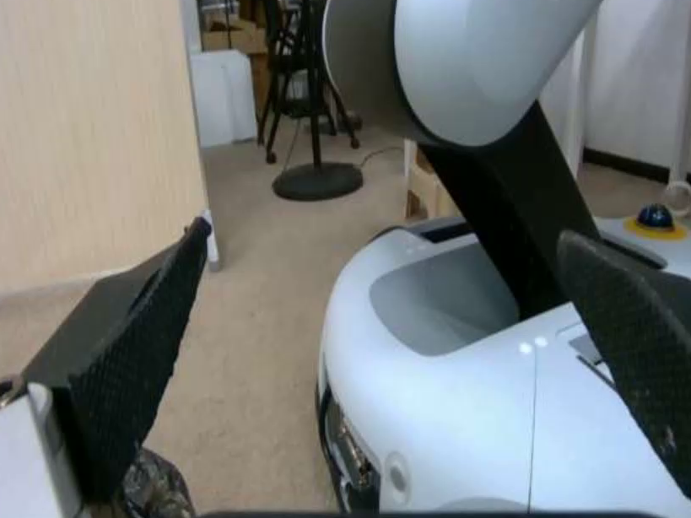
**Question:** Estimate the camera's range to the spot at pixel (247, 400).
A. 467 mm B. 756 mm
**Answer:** B

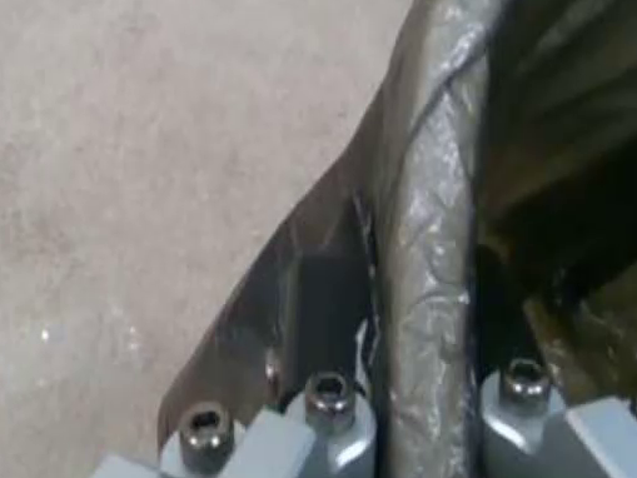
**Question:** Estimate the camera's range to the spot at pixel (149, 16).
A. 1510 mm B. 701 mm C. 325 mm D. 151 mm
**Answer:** B

